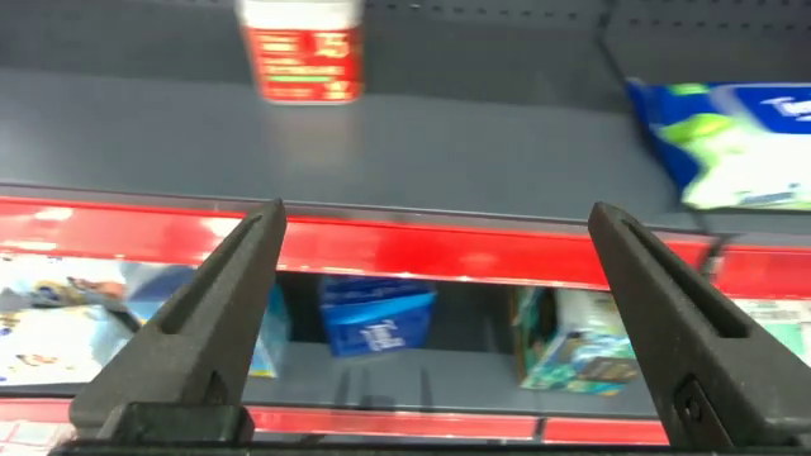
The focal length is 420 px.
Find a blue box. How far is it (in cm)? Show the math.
Position in the image: (375, 309)
Endpoints: (323, 316), (430, 316)
Span in pixels = 430 - 323 = 107 px
Real span: about 14.8 cm
Distance from the camera = focal length * real span / span in pixels = 420 * 14.8 / 107 = 58.1 cm
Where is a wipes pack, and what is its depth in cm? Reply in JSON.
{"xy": [730, 128], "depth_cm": 28.6}
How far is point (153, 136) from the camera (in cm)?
32.0
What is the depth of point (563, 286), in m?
0.293
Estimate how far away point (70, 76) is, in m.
0.372
